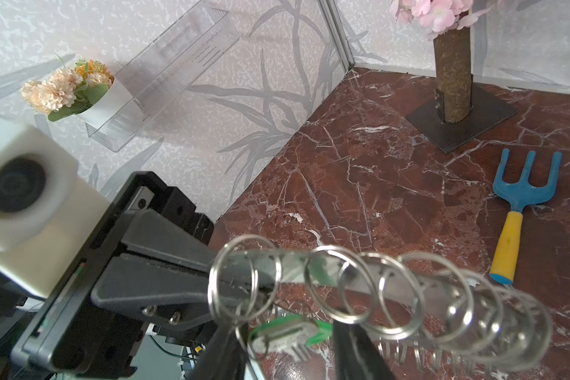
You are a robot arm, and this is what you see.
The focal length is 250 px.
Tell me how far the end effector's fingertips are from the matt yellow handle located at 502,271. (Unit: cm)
Roughly 39.1 cm.
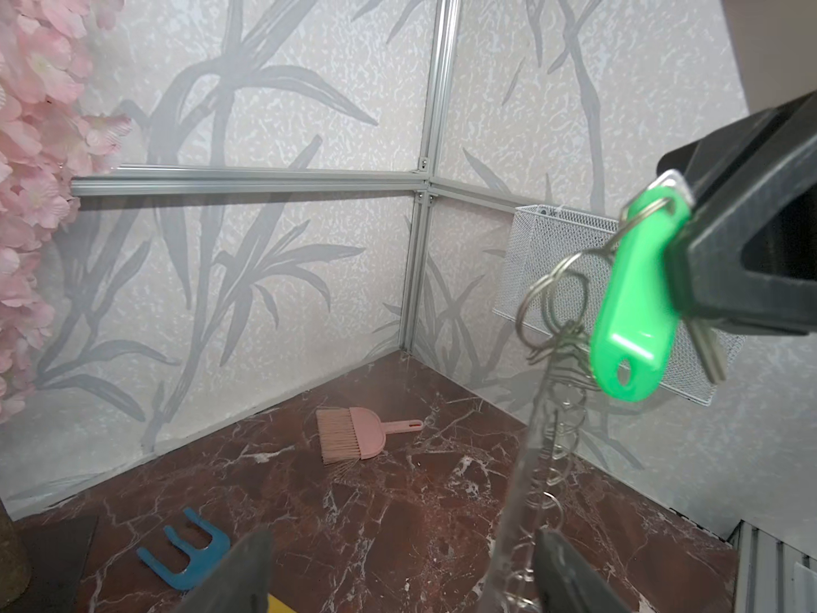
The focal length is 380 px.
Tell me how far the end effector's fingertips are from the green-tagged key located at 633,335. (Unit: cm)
Roughly 7.4 cm.
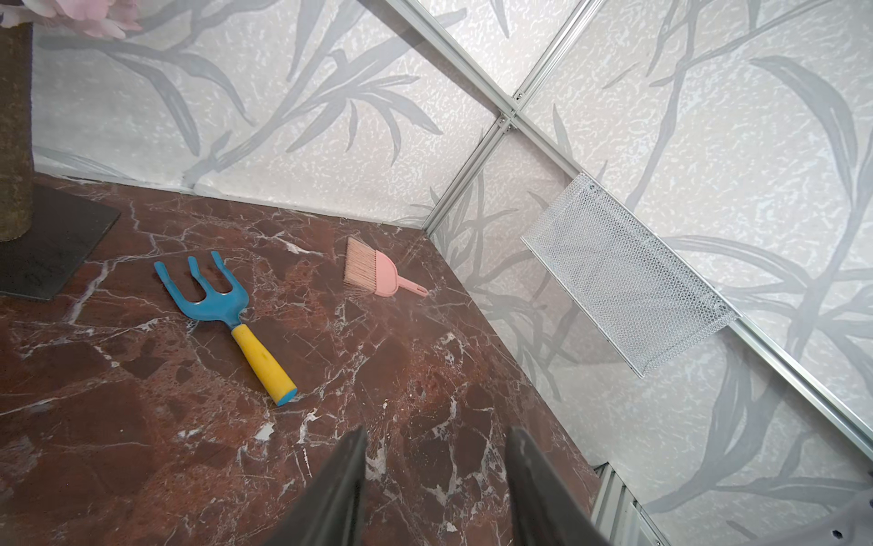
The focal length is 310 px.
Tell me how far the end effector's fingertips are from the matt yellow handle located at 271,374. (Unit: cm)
Roughly 32.0 cm.
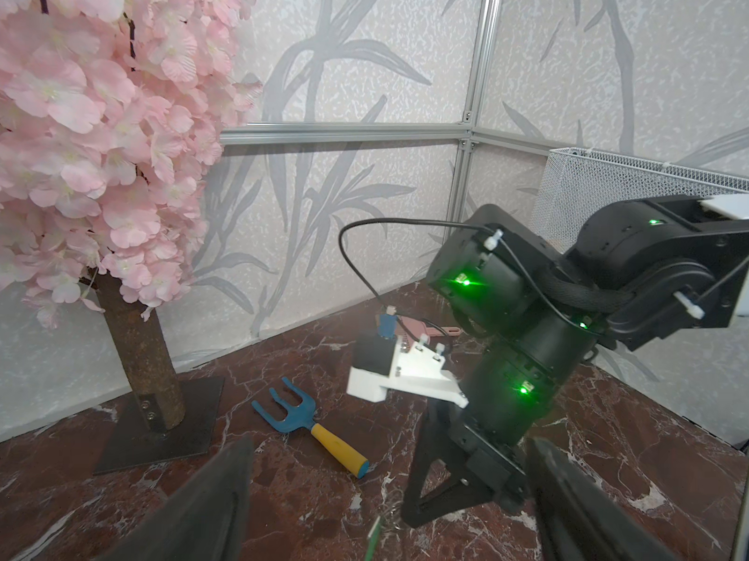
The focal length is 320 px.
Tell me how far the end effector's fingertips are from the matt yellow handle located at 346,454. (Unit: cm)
Roughly 41.0 cm.
